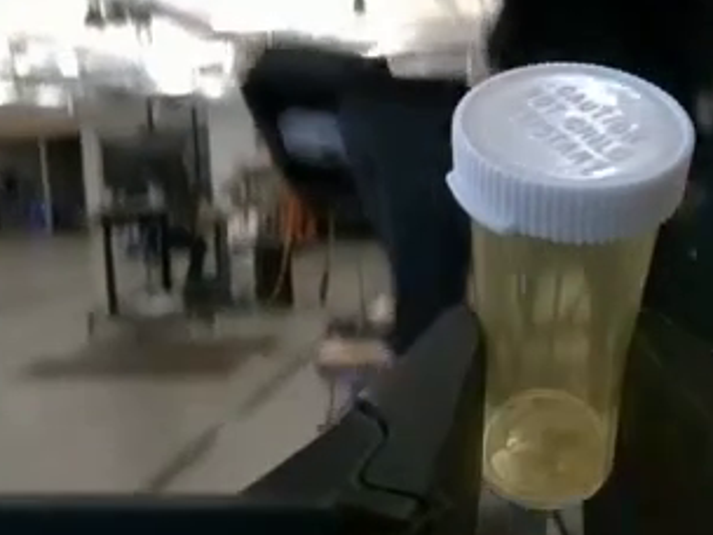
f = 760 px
- Is the yellow bottle at x=559, y=294 in excess of 0.2 m from the lens? (Y/N)
- N
- How far is the spot at x=268, y=456 from where the picture was taken (meters)? Round it.
- It's about 3.3 m away.
- Tell me which of the spot at x=200, y=109 and the spot at x=446, y=357 sits nearer to the lens.
- That would be the spot at x=446, y=357.
